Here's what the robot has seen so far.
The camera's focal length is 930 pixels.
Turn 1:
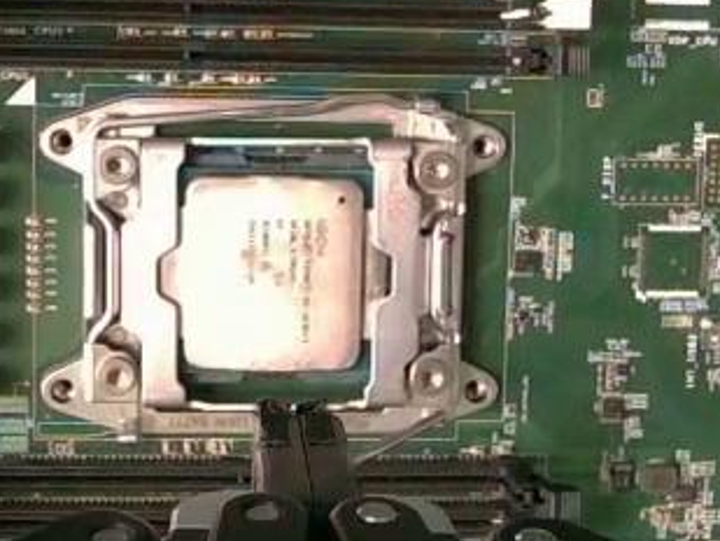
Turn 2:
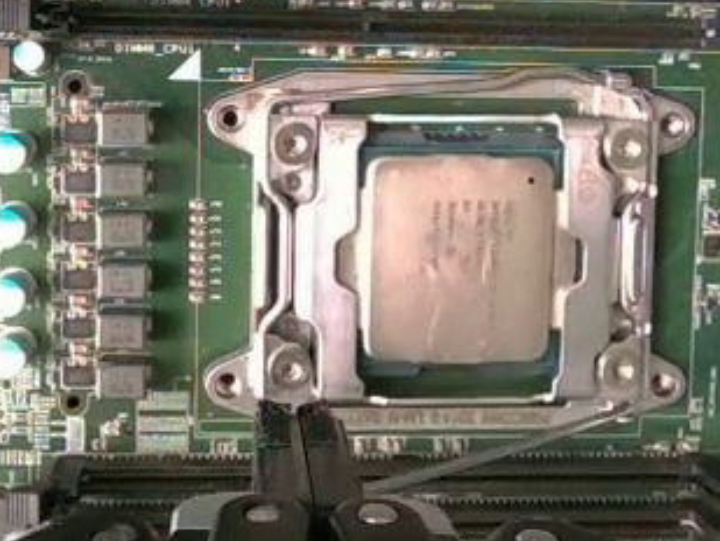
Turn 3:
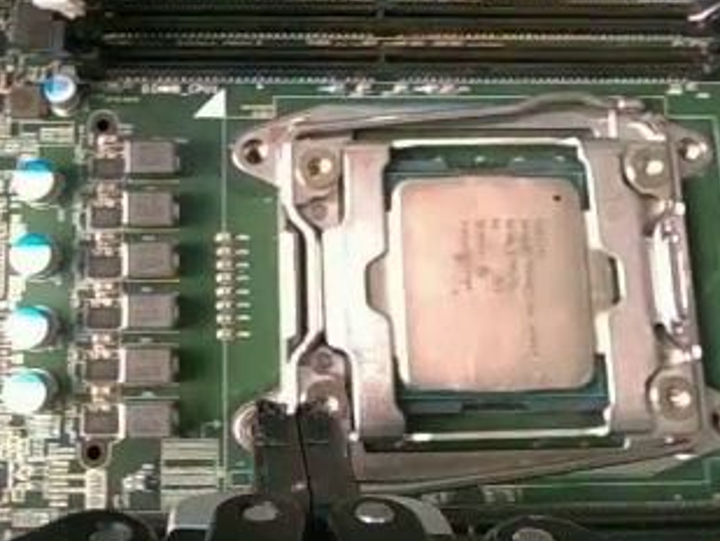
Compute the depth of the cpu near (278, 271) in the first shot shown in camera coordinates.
Estimated at 20.2 cm.
